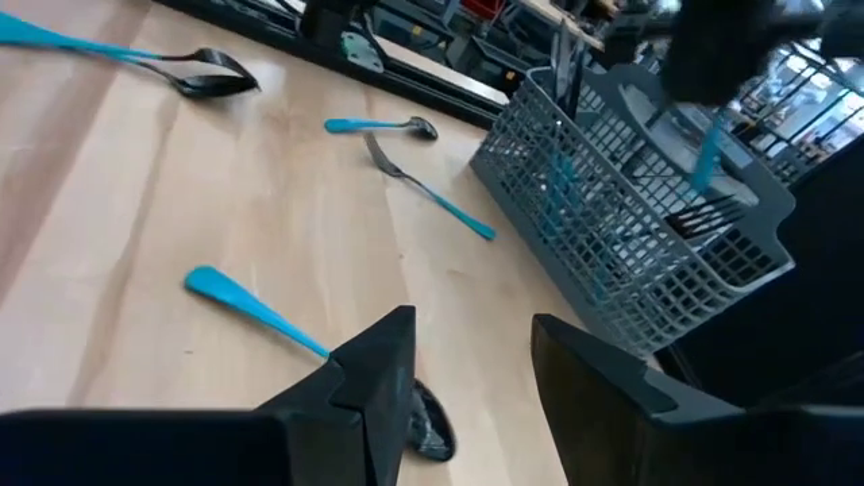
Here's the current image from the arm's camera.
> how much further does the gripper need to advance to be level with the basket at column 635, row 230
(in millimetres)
290
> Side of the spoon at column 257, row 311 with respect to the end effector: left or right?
left
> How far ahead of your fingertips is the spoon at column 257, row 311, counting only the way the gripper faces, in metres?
0.137
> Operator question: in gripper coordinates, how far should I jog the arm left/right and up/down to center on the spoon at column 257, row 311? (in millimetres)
left 118 / down 75
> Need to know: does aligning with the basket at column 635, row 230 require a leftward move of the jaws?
nope
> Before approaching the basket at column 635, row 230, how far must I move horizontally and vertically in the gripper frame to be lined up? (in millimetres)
right 176 / down 75
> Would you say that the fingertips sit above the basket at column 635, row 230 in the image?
nope
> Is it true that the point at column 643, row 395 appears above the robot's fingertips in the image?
nope
